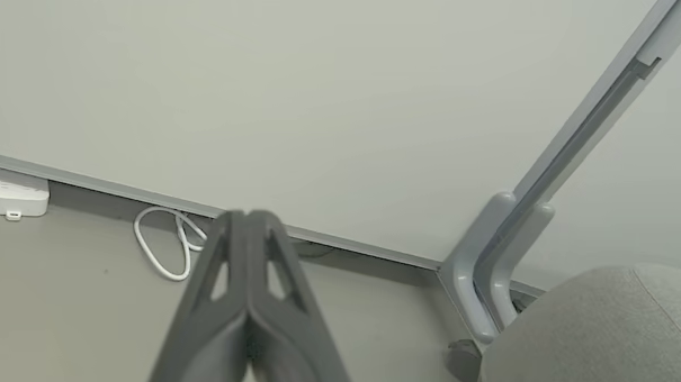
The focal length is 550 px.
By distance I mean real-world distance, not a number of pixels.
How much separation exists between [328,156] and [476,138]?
0.218m

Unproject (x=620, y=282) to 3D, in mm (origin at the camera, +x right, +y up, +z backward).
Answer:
(296, -98, -624)

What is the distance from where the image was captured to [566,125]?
2.797 ft

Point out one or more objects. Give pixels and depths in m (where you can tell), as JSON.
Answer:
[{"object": "white power strip", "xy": [14, 196], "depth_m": 0.710}, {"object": "looped cable", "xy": [161, 244]}, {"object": "pale partition", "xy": [217, 3], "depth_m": 0.639}]

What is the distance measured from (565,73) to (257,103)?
426mm

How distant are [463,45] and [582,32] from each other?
162 millimetres

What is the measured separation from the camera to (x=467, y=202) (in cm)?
90.5

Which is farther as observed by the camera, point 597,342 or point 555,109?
point 555,109

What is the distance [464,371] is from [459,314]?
0.090 m

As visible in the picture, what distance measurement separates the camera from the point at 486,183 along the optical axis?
2.920ft

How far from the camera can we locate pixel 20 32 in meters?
0.605

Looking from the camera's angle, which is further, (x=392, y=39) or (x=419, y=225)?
(x=419, y=225)

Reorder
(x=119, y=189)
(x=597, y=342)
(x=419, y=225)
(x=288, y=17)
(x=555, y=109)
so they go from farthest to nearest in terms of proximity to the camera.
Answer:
(x=419, y=225)
(x=555, y=109)
(x=119, y=189)
(x=288, y=17)
(x=597, y=342)

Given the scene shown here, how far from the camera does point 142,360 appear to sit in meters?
0.637

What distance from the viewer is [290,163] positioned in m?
0.793

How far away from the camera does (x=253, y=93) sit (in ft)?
2.353

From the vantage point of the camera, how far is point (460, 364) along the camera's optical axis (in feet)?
2.882

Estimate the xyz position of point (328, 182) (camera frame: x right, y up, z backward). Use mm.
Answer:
(-18, 12, -826)
